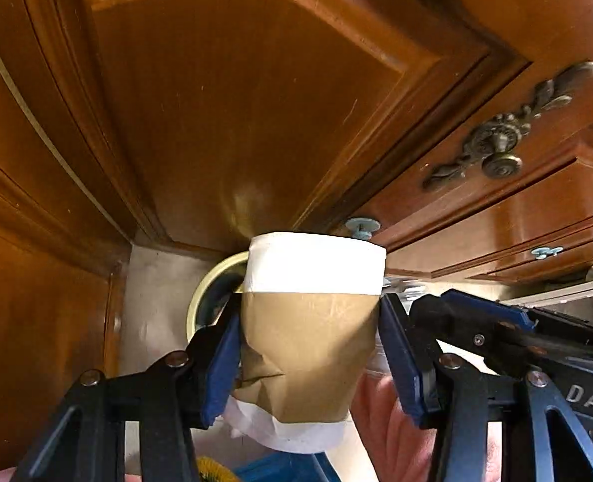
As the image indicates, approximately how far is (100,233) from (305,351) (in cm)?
45.7

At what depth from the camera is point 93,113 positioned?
18.3cm

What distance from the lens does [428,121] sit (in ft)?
0.52

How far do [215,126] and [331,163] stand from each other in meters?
0.09

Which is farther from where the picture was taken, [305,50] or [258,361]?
[305,50]

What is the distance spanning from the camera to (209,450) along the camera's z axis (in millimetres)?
557

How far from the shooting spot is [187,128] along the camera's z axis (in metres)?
0.20

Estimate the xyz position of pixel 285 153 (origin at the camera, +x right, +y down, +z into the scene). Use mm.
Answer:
(-9, -64, 220)

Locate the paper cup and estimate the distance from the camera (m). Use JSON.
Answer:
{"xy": [312, 325], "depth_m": 0.101}

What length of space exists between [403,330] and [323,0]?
0.425 ft

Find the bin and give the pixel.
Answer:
[212,290]

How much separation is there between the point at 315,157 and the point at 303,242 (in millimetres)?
129

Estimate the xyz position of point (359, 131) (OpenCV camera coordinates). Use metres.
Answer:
(0.039, -0.068, 0.181)

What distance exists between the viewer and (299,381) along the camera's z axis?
0.10 metres

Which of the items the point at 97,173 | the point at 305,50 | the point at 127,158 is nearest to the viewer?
the point at 305,50

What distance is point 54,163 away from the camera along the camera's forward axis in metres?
0.24

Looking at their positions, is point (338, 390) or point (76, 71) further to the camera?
point (76, 71)

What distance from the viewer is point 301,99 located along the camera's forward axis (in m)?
0.16

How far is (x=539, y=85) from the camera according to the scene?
105 mm
